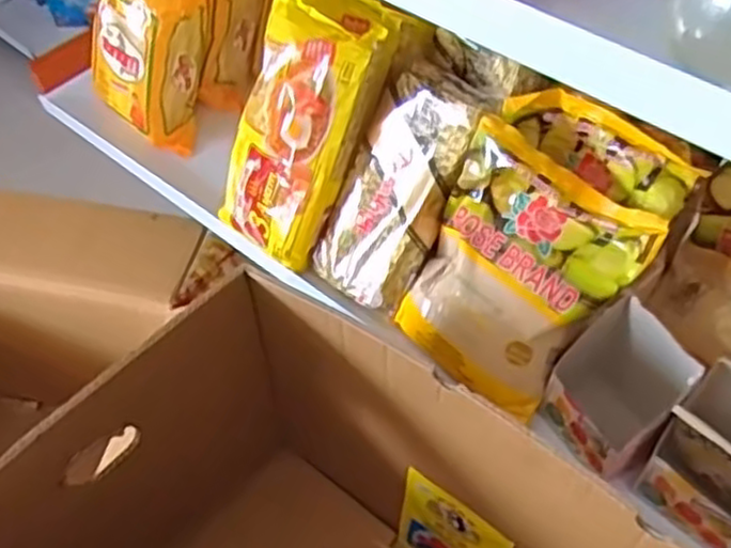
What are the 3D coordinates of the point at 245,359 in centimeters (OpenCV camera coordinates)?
(-9.9, 7.1, 62.9)

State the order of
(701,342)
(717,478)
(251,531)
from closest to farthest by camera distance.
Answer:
(717,478)
(701,342)
(251,531)

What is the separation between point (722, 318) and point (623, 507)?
24.2cm

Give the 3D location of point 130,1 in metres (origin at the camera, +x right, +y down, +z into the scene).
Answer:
(-0.231, -0.268, 0.756)

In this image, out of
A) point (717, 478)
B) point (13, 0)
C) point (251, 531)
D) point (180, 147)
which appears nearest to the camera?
point (717, 478)

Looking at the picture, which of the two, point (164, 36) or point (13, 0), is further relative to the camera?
point (13, 0)

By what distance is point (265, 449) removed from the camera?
705mm

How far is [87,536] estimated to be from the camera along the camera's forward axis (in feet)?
1.871

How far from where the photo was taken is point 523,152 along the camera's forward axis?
0.604 metres

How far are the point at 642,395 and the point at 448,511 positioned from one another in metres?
0.181

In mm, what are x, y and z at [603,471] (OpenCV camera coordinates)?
(183, 152, 586)

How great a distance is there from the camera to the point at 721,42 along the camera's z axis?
359mm

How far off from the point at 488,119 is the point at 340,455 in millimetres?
338

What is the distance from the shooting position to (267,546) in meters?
0.709

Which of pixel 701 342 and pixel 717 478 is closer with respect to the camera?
pixel 717 478

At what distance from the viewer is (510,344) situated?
60.2 centimetres

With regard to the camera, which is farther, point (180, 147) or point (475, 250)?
point (180, 147)

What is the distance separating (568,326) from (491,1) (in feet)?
0.872

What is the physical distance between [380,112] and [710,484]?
1.328 ft

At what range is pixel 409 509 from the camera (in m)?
0.662

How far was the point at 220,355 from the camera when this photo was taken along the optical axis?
0.597m

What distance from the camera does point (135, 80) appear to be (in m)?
0.806

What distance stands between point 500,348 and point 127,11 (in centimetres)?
49.6
